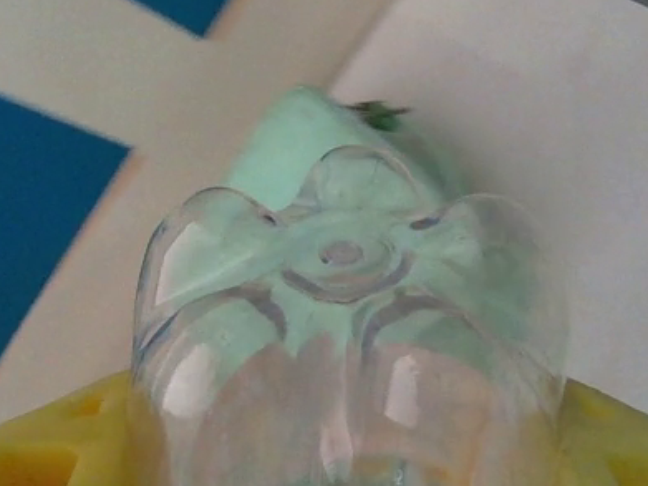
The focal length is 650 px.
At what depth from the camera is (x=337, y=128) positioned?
0.482 m

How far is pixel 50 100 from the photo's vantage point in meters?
0.559

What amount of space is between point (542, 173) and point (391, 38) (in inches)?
8.96

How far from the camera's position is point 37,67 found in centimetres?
53.6

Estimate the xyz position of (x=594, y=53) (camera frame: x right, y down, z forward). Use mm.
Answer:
(192, -134, 448)

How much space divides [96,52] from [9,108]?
88 mm

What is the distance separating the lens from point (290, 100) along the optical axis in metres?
0.524

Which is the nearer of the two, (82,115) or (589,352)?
(589,352)

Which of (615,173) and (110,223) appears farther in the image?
(110,223)

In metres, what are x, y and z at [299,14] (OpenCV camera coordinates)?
(-0.024, -0.220, 0.611)

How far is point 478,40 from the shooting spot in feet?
1.730

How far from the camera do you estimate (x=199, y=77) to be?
0.607 metres

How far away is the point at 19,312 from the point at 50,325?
40 mm

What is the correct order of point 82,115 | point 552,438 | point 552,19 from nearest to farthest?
point 552,438 < point 552,19 < point 82,115

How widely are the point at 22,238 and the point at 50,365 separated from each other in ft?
0.594

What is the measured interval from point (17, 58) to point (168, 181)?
0.189m

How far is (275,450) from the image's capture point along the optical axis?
0.074 m

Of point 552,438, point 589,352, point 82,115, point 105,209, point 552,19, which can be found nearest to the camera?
point 552,438

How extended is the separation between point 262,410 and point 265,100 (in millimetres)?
606

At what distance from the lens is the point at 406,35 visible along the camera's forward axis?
0.590 metres

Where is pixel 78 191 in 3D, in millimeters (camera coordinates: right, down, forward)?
(-235, -50, 625)

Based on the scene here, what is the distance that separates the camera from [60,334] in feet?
2.369
